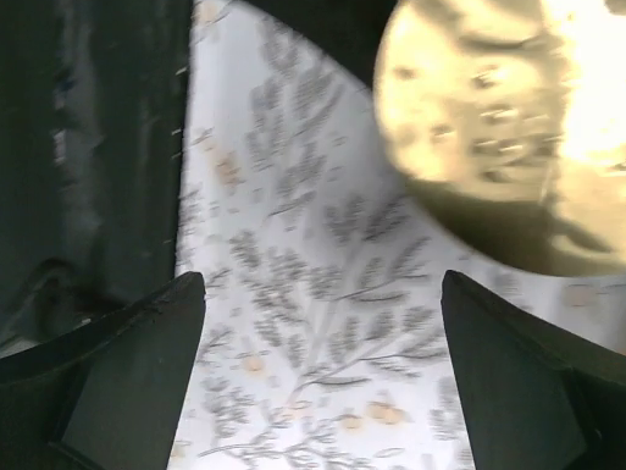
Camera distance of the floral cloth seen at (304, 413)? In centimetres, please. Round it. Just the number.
24
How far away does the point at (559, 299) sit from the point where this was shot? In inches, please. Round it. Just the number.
7
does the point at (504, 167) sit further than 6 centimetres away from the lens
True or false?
true
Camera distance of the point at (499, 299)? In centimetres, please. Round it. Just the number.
12
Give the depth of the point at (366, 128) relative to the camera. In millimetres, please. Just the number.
179
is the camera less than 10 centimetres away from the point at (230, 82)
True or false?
false
